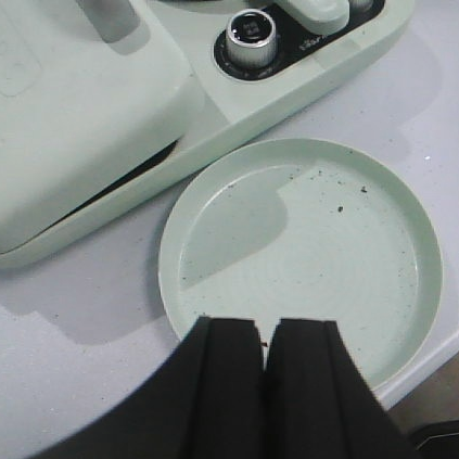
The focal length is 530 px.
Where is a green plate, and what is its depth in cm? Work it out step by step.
Pixel: (294, 228)
Edges: (170, 217), (441, 287)
Size in the image = sqrt((441 - 170)^2 + (287 - 217)^2) = 280 px
Physical size: about 18.3 cm
Depth = focal length * physical size / size in the image = 530 * 18.3 / 280 = 34.6 cm
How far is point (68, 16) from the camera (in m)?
0.30
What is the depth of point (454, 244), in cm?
37.3
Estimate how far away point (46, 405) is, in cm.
32.9
